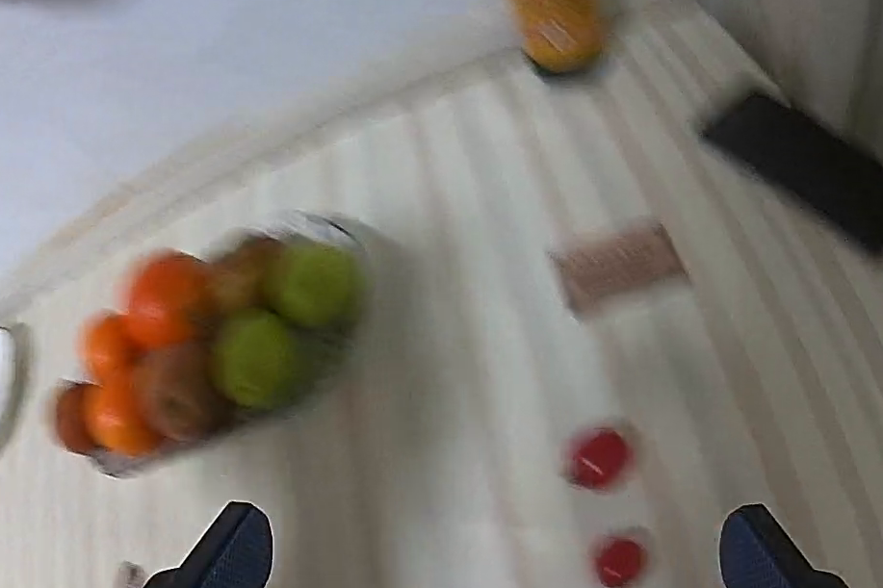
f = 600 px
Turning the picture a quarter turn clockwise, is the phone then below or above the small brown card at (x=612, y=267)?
below
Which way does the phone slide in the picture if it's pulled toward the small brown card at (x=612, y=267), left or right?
left
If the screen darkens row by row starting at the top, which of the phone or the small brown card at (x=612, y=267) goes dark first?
the phone
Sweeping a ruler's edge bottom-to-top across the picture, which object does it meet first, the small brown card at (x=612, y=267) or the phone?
the small brown card
